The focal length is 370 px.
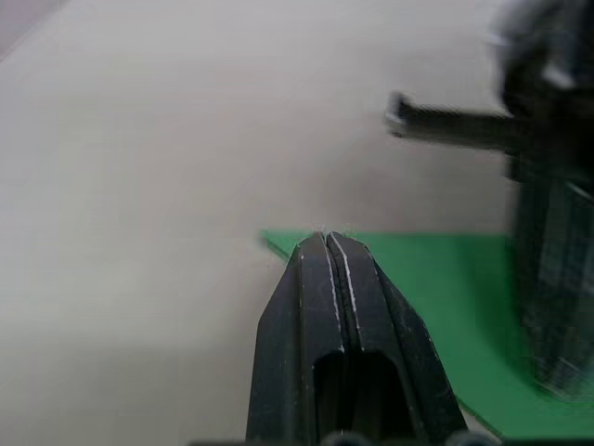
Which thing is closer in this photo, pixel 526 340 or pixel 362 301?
pixel 362 301

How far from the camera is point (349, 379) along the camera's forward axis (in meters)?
0.06

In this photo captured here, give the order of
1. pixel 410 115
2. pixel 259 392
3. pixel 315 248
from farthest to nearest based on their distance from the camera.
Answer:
1. pixel 410 115
2. pixel 315 248
3. pixel 259 392

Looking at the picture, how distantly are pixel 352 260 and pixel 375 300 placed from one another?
0.033ft

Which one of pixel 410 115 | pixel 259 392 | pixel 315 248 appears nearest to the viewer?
pixel 259 392

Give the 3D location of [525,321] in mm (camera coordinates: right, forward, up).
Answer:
(57, 91, -25)

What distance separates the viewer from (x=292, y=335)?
6.0 centimetres

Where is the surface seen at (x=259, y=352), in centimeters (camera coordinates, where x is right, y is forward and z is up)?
(-0.6, 6.1, -2.2)

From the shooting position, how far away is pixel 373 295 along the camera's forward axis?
6.7 centimetres

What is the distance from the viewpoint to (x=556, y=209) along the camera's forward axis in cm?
7.7

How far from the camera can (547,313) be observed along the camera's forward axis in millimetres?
86

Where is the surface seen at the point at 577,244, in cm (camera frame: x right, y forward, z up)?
(5.9, 7.6, -0.5)

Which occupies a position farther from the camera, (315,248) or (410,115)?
(410,115)

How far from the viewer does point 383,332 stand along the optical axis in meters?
0.06

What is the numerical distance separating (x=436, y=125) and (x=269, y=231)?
67 millimetres

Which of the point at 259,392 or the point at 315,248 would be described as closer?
the point at 259,392

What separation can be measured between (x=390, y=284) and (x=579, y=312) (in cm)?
4.7

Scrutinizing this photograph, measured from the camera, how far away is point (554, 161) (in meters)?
0.08

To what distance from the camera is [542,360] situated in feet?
0.29

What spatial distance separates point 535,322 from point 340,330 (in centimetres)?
5.9

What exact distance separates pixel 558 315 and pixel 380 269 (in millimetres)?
47

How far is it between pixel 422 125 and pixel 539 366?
0.08 m

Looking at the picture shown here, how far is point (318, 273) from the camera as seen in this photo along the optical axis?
0.07 metres
